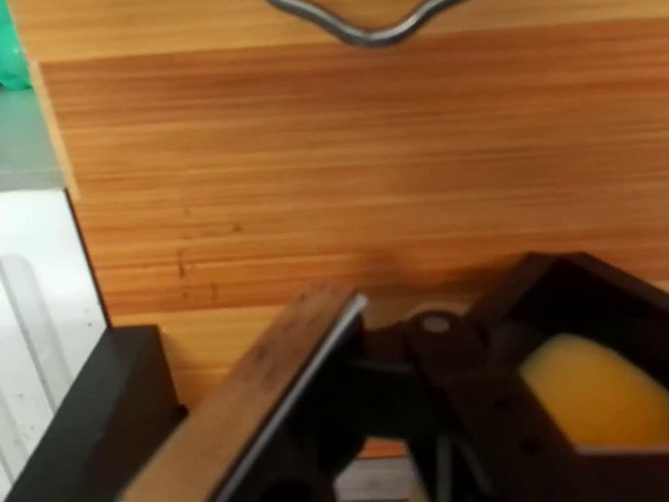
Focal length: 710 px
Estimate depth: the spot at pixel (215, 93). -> roughly 143 millimeters
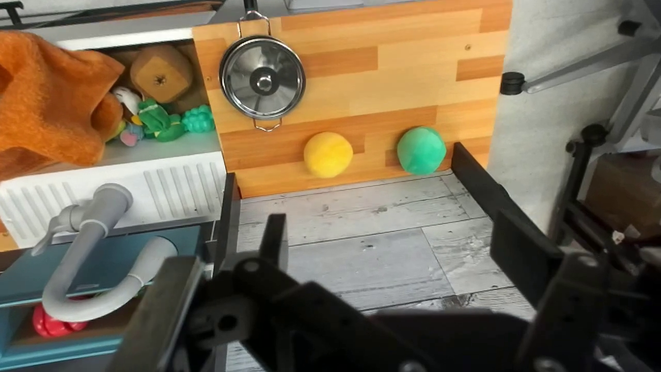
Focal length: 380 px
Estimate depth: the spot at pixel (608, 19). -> roughly 1045 millimeters
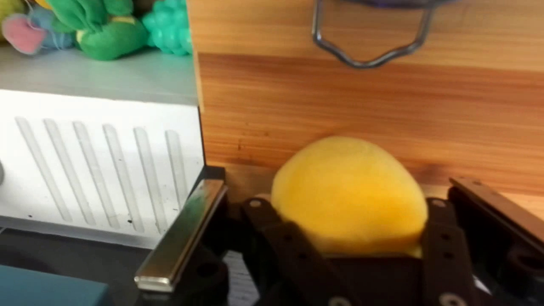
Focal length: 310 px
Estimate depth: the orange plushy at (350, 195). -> roughly 112 millimeters
